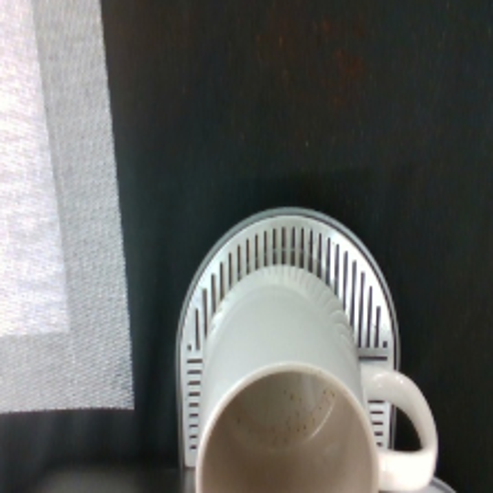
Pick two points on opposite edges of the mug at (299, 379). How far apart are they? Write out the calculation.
Real size ≈ 12.7 cm
Edge pixels: (203, 379), (408, 379)
Size in the image = 408 - 203 = 205 px
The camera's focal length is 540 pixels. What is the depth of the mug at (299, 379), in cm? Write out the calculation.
Distance from the camera = focal length · real size / size in the image = 540 · 12.7 / 205 = 33.5 cm
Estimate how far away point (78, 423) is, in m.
0.40
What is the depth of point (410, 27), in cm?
33.5
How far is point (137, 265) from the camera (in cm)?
37.1
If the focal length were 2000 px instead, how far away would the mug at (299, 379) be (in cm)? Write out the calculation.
Distance from the camera = focal length · real size / size in the image = 2000 · 12.7 / 205 = 123.9 cm
